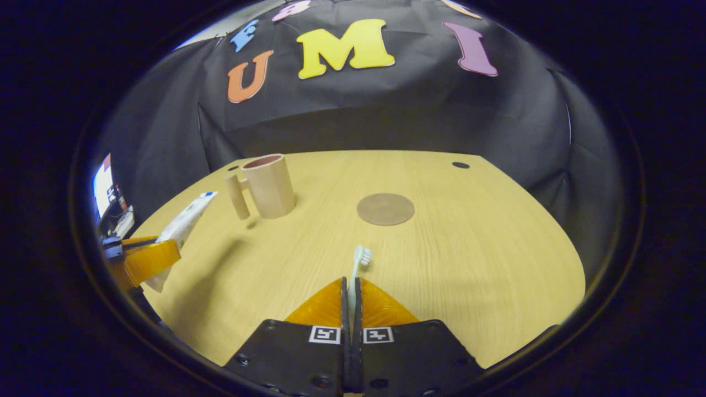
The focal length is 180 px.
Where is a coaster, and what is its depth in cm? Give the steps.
Location: (386, 208)
Endpoints: (357, 209), (414, 209)
Size in pixels = 414 − 357 = 57 px
Actual size ≈ 9.3 cm
Distance = focal length × actual size ÷ size in pixels = 180 × 9.3 ÷ 57 = 29.4 cm
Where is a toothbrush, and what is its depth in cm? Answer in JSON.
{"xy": [361, 254], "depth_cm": 17.6}
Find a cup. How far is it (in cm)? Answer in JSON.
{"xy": [268, 182], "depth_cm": 24.5}
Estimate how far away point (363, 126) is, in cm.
56.8
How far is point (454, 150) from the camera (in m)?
0.537
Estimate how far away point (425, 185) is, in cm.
34.3
